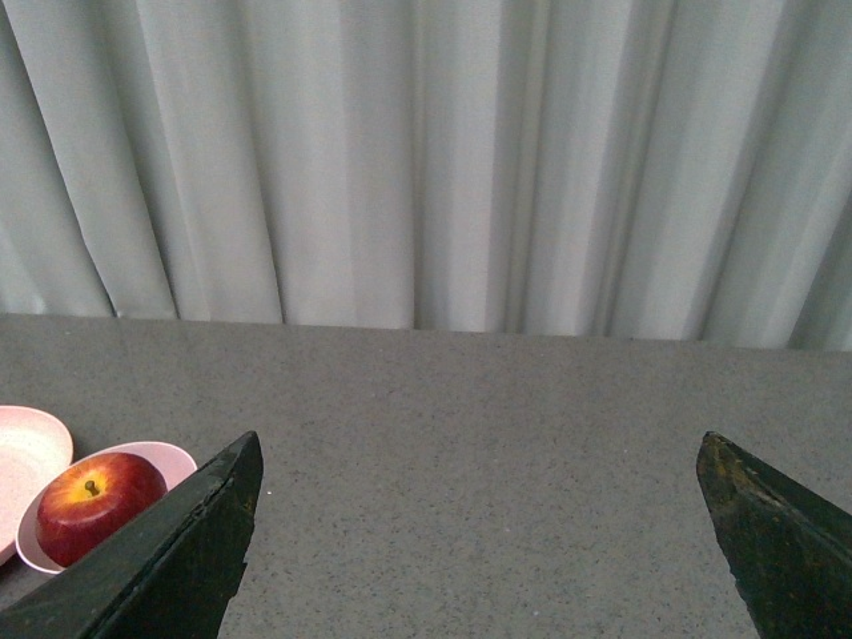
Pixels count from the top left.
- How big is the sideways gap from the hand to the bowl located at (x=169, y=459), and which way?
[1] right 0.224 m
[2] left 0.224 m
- 2
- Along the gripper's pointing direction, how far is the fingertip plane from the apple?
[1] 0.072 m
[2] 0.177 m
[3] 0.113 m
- 2
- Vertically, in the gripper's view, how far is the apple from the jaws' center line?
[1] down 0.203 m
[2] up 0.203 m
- 1
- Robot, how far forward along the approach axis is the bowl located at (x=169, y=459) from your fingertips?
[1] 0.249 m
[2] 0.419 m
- 1
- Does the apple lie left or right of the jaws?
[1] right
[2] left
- 2
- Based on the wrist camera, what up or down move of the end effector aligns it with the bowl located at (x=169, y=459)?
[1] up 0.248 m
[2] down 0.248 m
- 2
